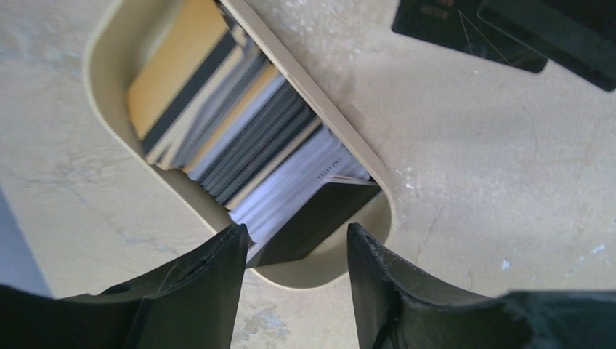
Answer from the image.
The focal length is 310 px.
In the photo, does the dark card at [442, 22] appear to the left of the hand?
no
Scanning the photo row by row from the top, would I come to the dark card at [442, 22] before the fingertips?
yes
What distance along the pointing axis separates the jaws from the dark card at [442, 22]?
about 9.2 centimetres
